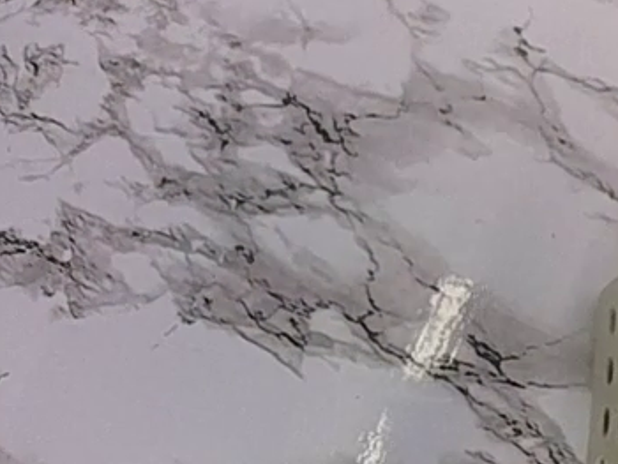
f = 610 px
Prompt: How far is the spot at pixel (x=108, y=30) from where the picture was taken, in inches? No need to be exact. Return JSON.
Response: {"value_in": 10}

Prompt: Would you say the spot at pixel (x=96, y=57) is behind the spot at pixel (x=142, y=339), depth-wise, from the camera's view? Return JSON.
Response: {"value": true}

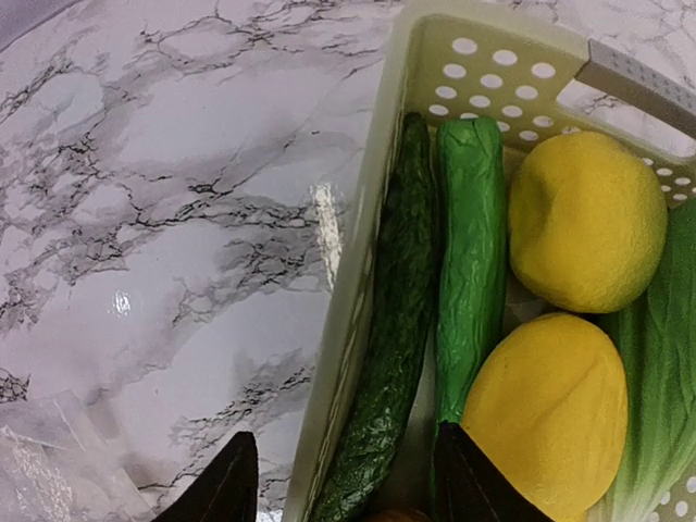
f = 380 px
Prompt: How far is the spot at pixel (x=257, y=176) from where the picture was taken, in inches? No need to be exact. Return JSON.
Response: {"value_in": 7}

Prompt: Would you say the spot at pixel (x=562, y=238) is behind the spot at pixel (x=289, y=431), depth-wise, from the camera's view? Return JSON.
Response: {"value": false}

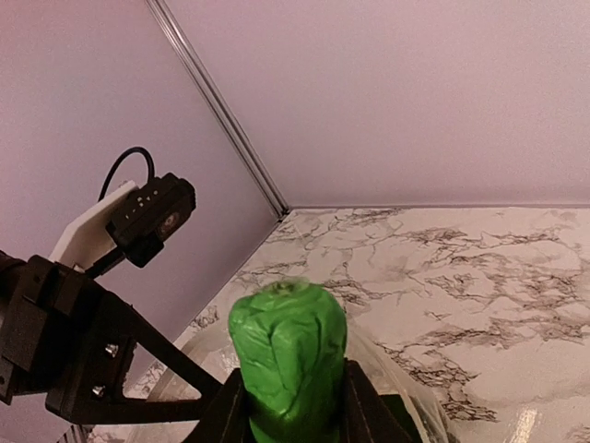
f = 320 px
Prompt: How far is the spot at pixel (x=513, y=405) from where the picture was taken, in inches? No need to be exact. Return JSON.
Response: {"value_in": 8}

Prompt: Would you say the spot at pixel (x=14, y=250) is behind the spot at pixel (x=35, y=306), depth-wise, from the camera's view? Return JSON.
Response: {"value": true}

